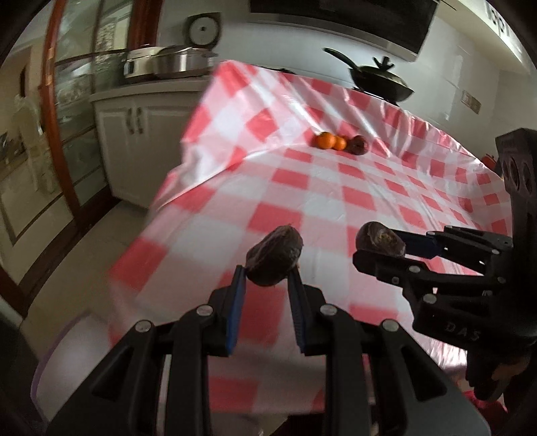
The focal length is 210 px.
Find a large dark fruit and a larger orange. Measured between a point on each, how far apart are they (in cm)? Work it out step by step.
Large dark fruit: pixel (271, 259), depth ≈ 10.5 cm
Larger orange: pixel (325, 140), depth ≈ 44.8 cm
Offset in the image plane ≈ 25.0 cm
Depth offset = 44.8 - 10.5 = 34.3 cm
Distance = √(offset in the image plane² + depth offset²) = √(25.0² + 34.3²) = 42.4 cm
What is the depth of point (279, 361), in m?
0.121
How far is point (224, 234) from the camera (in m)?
0.205
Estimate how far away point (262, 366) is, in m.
0.117
